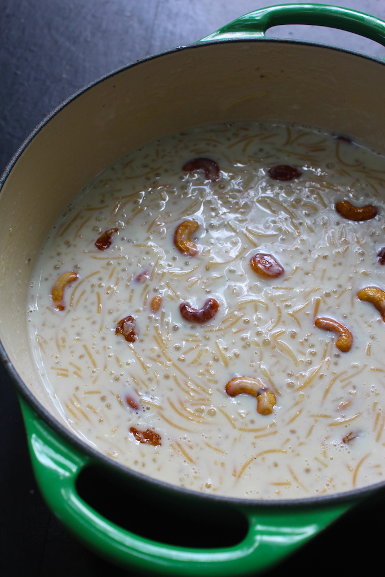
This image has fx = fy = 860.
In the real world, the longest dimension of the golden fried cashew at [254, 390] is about 2.4 centimetres.
